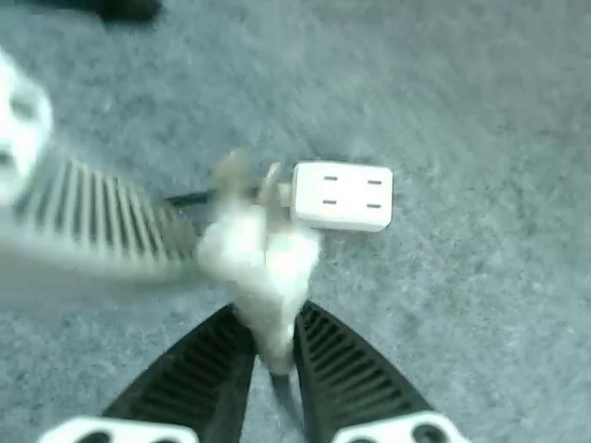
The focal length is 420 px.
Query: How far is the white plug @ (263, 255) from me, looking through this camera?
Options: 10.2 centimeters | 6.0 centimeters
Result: 10.2 centimeters
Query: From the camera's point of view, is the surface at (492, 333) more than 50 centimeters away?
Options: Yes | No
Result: No
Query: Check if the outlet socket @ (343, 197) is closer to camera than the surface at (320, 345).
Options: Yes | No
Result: No
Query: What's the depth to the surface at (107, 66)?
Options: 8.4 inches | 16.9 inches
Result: 8.4 inches
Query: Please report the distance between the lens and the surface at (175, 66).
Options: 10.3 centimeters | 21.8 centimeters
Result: 21.8 centimeters
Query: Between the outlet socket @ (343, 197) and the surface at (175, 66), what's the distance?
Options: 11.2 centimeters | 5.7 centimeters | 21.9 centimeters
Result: 11.2 centimeters
